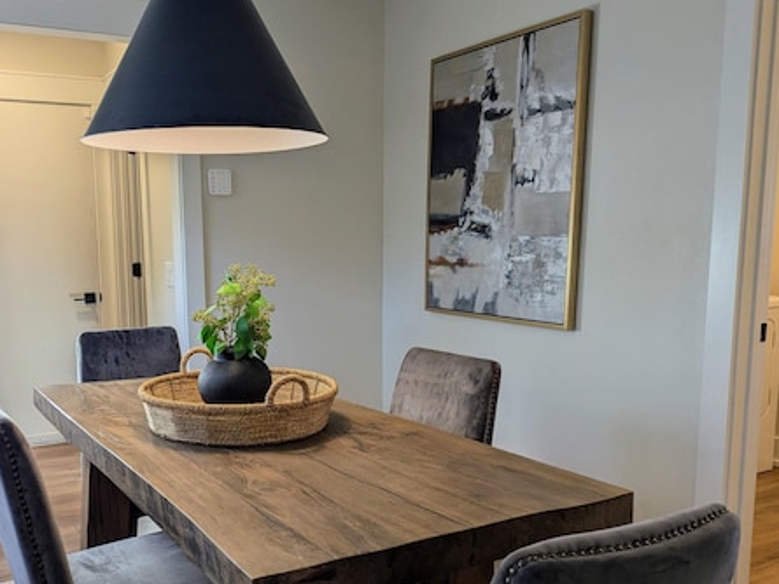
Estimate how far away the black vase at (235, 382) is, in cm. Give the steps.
Opposite edges: (198, 378), (272, 378)
Real size: about 18.0 cm
Size in pixels = 272 - 198 = 74 px
Focal length: about 740 px
Depth = focal length * real size / size in pixels = 740 * 18.0 / 74 = 180.0 cm
